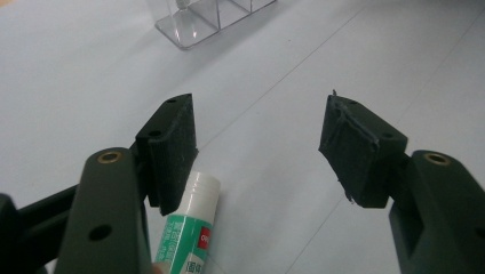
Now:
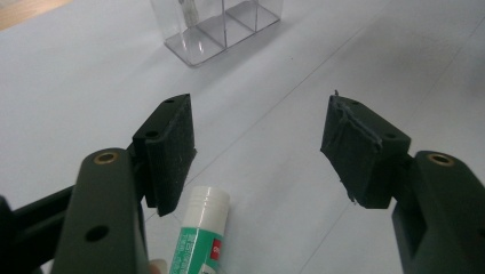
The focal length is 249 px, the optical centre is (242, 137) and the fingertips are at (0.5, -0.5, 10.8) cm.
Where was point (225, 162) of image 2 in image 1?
[217, 148]
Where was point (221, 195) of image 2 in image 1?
[211, 182]
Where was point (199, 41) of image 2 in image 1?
[191, 23]
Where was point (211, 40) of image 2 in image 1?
[203, 22]
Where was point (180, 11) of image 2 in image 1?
out of view
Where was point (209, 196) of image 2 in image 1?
[198, 183]
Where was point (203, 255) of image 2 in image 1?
[190, 244]
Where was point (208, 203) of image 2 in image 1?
[196, 189]
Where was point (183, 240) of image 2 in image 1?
[169, 228]
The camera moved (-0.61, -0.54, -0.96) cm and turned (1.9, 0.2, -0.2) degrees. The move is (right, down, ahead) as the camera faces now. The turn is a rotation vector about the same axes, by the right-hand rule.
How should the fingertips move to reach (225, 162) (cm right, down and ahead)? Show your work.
Same point in image 1: (217, 148)
Lens distortion: small
Corrected for the turn = (217, 148) rotated by (-1.9, -0.2, 0.2) degrees = (216, 156)
Disparity in x = 216 - 225 = -9 px, too small to triangulate
Estimated depth: about 18.6 cm
Right of the camera = (x - centre x) * depth / focal length = (225 - 242) * 18.6 / 249 = -1.3 cm
Down from the camera = (y - centre y) * depth / focal length = (162 - 137) * 18.6 / 249 = 1.9 cm
Offset = (right, down, depth) - fingertips = (-1.3, 1.9, 18.6) - (0.5, -0.5, 10.8) = (-1.8, 2.4, 7.8) cm
Would the fingertips close on that exact spot? no
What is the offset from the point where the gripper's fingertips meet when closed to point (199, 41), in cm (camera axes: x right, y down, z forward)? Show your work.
Same point in image 1: (191, 23)
Lens distortion: small
Corrected for the turn = (191, 23) rotated by (-1.9, -0.2, 0.2) degrees = (191, 33)
Disparity in x = 191 - 199 = -8 px, too small to triangulate
Estimated depth: about 22.6 cm
Right of the camera = (x - centre x) * depth / focal length = (199 - 242) * 22.6 / 249 = -3.9 cm
Down from the camera = (y - centre y) * depth / focal length = (41 - 137) * 22.6 / 249 = -8.7 cm
Offset = (right, down, depth) - fingertips = (-3.9, -8.7, 22.6) - (0.5, -0.5, 10.8) = (-4.4, -8.2, 11.8) cm
Would the fingertips close on that exact spot? no
